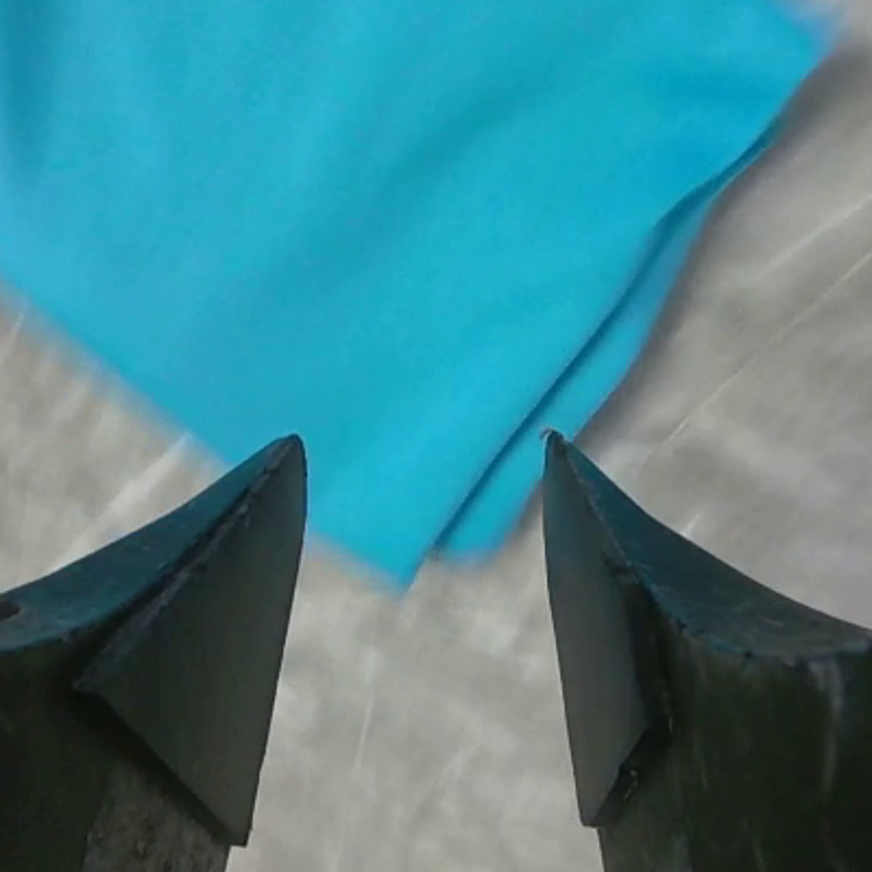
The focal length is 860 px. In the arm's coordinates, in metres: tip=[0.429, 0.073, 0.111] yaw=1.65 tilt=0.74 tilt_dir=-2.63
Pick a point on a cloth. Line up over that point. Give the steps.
Cloth: at (354, 134)
Going straight down, the gripper lands at: (539, 367)
Offset right in the image ≈ -0.048 m
Offset up in the image ≈ 0.058 m
Image right, in the arm's axes = (cos(yaw), sin(yaw)) = (cos(1.65), sin(1.65)) = (-0.079, 0.997)
Image up, in the arm's axes = (-sin(yaw), cos(yaw)) = (-0.997, -0.079)
Move = offset right · image right + offset up · image up = -0.048 · (-0.079, 0.997) + 0.058 · (-0.997, -0.079) = (-0.054, -0.052) m
Goal = tip + move = (0.429, 0.073) + (-0.054, -0.052) = (0.375, 0.021) m
Length of the move = √((-0.054)² + (-0.052)²) = 0.075 m
Lined up before moving (within 0.02 m)? 0.075 ≥ 0.02, so no
